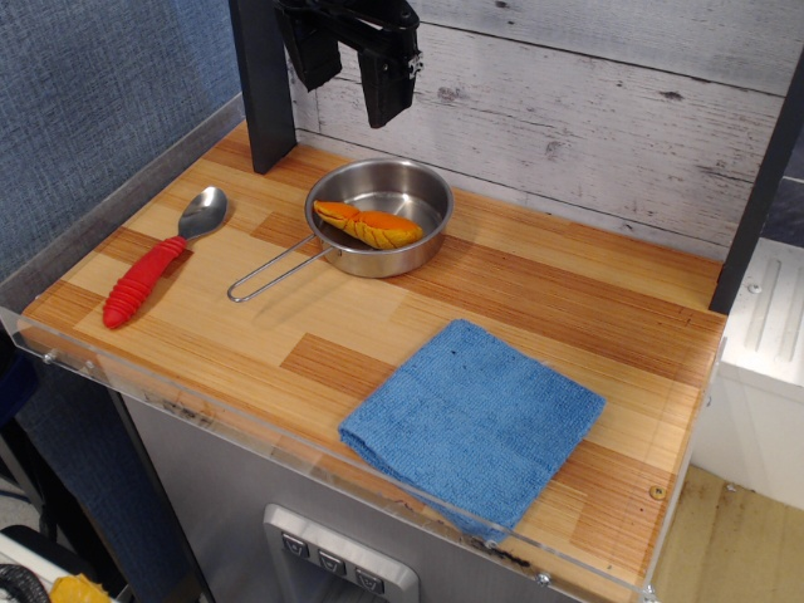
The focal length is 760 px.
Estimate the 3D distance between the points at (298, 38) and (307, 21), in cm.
1.0
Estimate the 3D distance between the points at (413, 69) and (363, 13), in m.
0.035
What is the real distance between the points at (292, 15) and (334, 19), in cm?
2.4
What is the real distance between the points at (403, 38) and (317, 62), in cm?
8.4
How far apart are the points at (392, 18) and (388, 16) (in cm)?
0.2
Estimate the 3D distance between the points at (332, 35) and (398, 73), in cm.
4.8
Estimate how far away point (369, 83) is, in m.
0.380
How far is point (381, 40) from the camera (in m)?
0.366
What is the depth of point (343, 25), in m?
0.385
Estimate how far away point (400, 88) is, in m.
0.400
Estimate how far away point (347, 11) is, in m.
0.362
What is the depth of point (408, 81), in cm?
39.7
